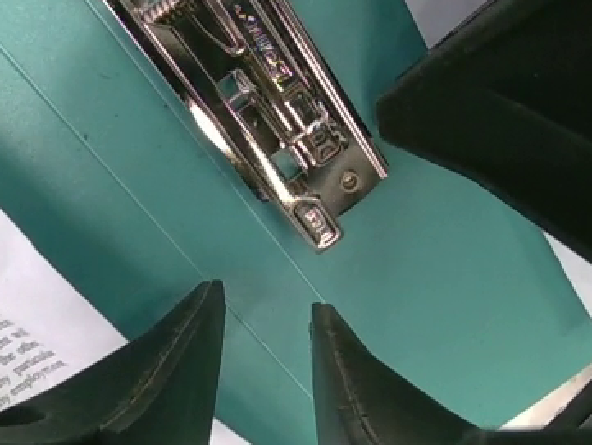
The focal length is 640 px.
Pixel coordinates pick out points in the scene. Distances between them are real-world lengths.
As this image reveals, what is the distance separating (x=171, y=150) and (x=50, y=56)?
0.108ft

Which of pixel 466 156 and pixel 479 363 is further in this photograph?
pixel 479 363

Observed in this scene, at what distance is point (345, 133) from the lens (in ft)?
0.516

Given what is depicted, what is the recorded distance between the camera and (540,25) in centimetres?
10.4

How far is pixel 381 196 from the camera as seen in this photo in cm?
16.9

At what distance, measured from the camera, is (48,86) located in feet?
0.452

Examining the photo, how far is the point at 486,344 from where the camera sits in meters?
0.198

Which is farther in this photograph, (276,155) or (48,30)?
(276,155)

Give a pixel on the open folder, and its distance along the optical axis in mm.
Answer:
[4, 64], 134 mm

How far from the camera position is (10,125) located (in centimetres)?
13.9

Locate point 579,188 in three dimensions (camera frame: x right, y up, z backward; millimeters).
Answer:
(53, 6, -121)

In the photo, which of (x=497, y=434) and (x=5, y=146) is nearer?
(x=497, y=434)

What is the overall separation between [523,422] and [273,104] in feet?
0.470

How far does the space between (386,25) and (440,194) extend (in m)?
0.048

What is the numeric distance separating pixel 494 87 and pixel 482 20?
0.043 ft

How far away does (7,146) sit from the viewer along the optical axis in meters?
0.140

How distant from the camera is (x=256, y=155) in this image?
15.3cm

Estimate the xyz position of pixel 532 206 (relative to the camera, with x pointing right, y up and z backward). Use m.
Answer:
(0.047, 0.003, -0.129)
